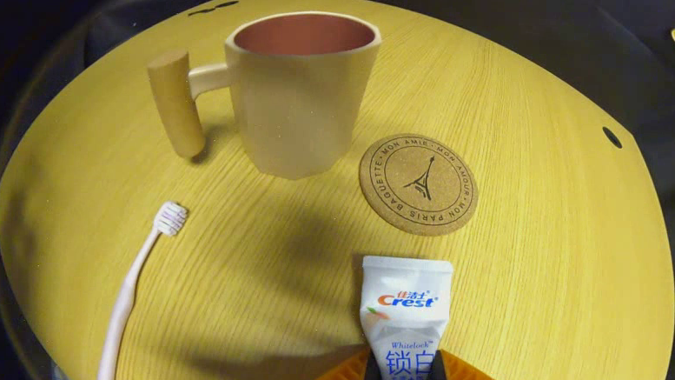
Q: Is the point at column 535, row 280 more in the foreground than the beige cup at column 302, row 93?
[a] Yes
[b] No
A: b
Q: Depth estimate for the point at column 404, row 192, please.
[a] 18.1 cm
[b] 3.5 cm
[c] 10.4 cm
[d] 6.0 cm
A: a
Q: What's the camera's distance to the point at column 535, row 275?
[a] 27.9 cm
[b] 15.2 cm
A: b
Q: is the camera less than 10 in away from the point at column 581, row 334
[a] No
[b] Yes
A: b
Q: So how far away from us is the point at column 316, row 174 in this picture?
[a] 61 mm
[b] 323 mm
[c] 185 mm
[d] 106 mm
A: c
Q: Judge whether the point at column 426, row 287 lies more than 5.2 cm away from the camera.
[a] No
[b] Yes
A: b
